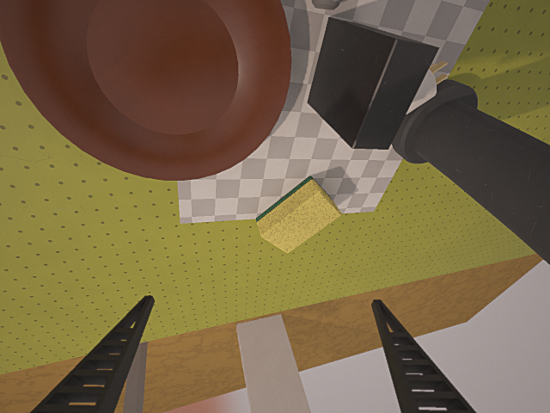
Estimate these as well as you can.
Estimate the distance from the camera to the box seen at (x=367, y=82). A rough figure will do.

~16 cm.

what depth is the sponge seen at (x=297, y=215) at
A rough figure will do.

~29 cm.

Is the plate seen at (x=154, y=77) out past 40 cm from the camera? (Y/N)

N.

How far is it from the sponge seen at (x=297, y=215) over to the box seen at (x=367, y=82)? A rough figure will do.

~16 cm.

